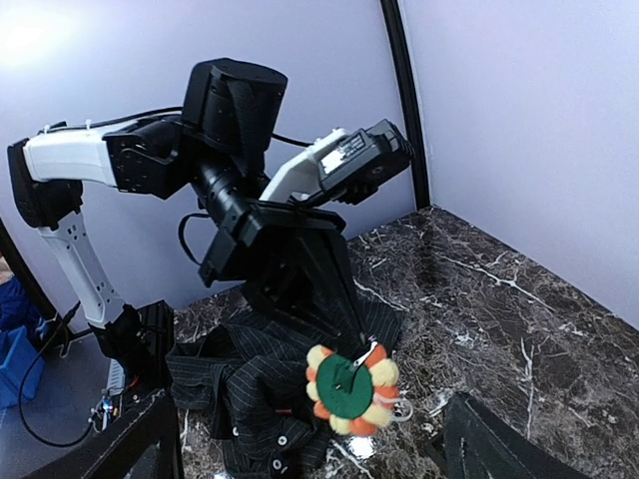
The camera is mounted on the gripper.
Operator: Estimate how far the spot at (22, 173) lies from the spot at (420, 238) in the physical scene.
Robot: 30 in
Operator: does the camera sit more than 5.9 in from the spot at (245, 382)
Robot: Yep
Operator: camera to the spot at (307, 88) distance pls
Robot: 27 in
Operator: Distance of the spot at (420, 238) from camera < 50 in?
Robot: Yep
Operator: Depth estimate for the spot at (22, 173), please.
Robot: 12 in
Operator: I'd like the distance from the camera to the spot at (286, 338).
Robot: 21 in
